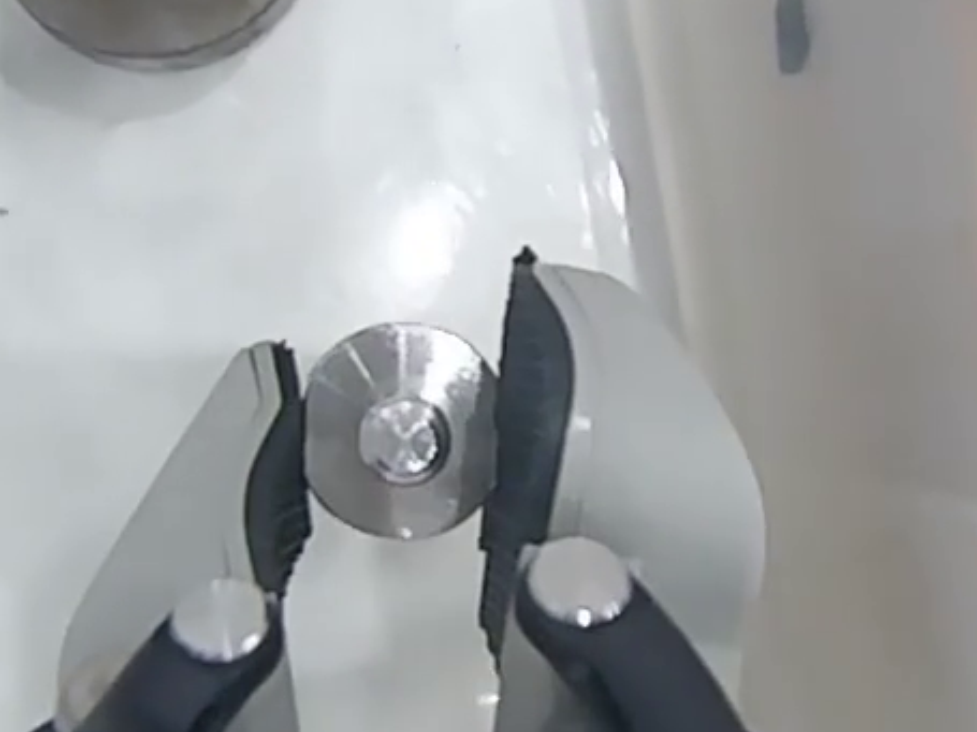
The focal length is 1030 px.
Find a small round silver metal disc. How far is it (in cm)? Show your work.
Pixel: (400, 402)
Edges: (397, 537), (402, 323)
Size in pixels = √((402 - 397)² + (537 - 323)²) = 214 px
True size ≈ 2.7 cm
Distance from the camera = focal length × true size / size in pixels = 1030 × 2.7 / 214 = 13.0 cm
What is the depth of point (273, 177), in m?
0.17
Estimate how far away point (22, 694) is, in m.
0.17
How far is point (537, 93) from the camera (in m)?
0.17
